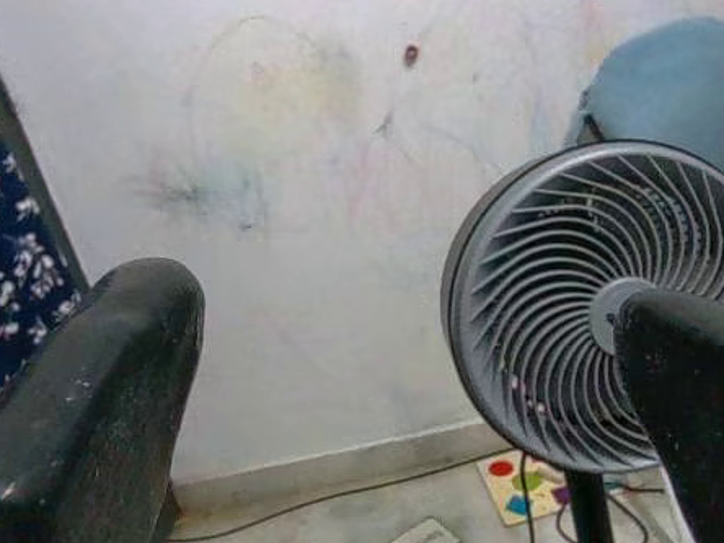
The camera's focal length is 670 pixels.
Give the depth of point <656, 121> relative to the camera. Depth: 108.9 cm.
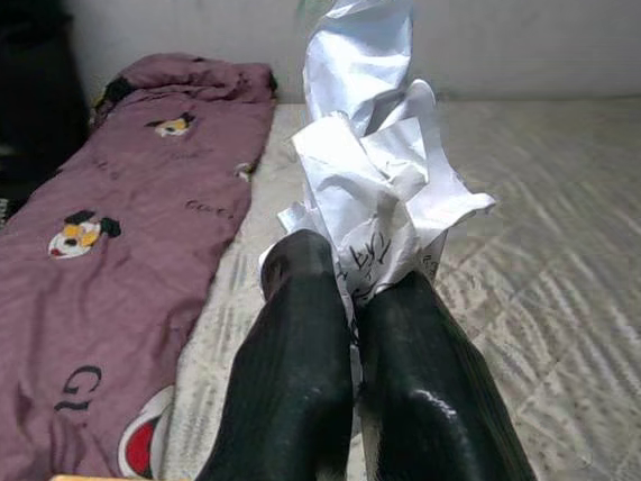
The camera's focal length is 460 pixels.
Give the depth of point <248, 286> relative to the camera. Depth: 70.3 cm.
